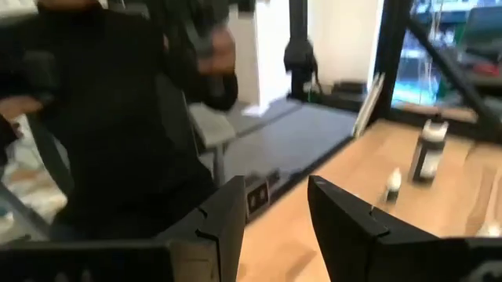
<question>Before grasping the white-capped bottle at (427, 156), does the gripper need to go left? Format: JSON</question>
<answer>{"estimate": false}</answer>
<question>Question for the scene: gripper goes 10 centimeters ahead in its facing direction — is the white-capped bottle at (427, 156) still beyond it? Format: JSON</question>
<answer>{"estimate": true}</answer>
